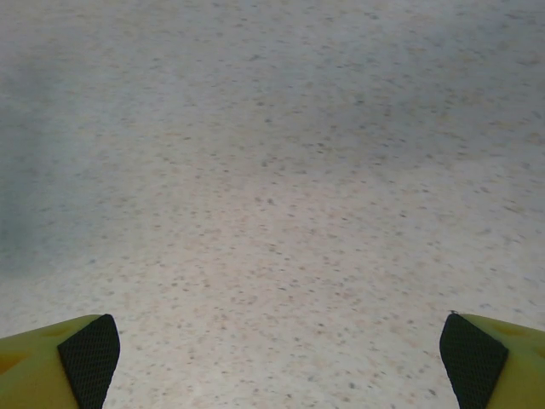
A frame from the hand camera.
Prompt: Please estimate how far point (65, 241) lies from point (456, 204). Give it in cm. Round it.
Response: 35

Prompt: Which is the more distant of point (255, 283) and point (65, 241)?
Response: point (65, 241)

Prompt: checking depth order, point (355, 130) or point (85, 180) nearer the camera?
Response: point (355, 130)

